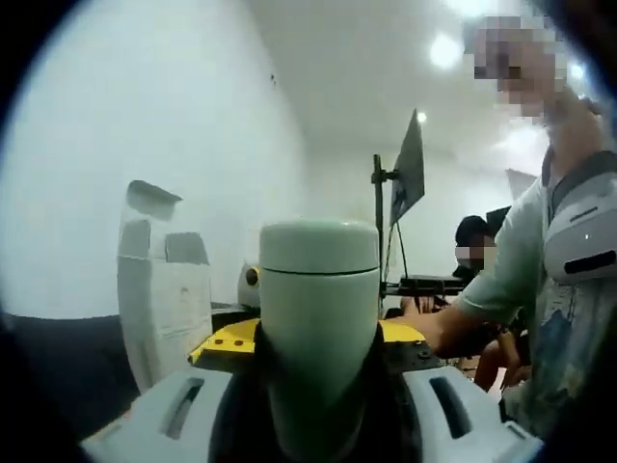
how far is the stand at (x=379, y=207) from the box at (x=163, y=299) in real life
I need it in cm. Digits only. 90.1
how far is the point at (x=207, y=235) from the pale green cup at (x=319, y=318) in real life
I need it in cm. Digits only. 81.0
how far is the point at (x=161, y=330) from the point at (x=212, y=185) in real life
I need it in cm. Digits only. 79.0
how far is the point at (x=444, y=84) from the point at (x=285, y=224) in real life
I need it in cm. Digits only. 207.7
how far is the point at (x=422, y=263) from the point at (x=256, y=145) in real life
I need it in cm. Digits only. 212.9
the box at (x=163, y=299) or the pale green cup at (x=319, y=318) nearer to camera pale green cup
